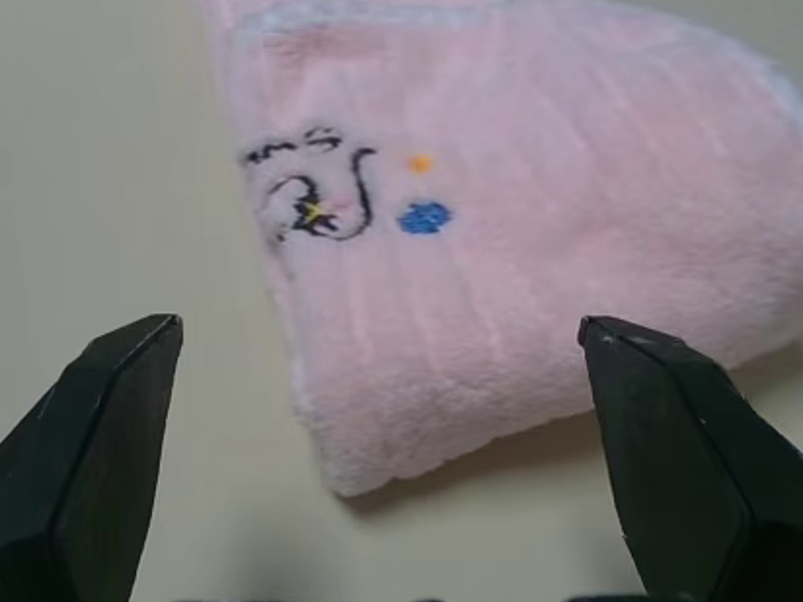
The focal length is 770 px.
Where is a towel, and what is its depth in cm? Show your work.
Location: (484, 162)
Endpoints: (238, 161), (730, 41)
Size in the image = √((730 - 238)² + (161 - 41)²) = 506 px
Actual size ≈ 13.0 cm
Distance from the camera = focal length × actual size / size in the image = 770 × 13.0 / 506 = 19.8 cm
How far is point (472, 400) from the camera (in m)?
0.163
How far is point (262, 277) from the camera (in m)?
0.211
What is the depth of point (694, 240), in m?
0.168
